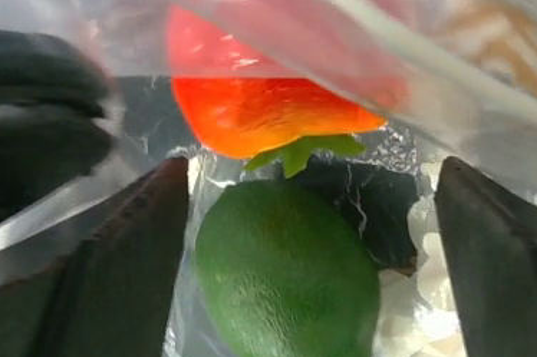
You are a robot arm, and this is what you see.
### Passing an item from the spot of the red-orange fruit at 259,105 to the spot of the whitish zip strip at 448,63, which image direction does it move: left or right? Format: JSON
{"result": "right"}

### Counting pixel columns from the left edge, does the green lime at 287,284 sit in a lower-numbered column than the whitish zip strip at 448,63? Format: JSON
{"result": "yes"}

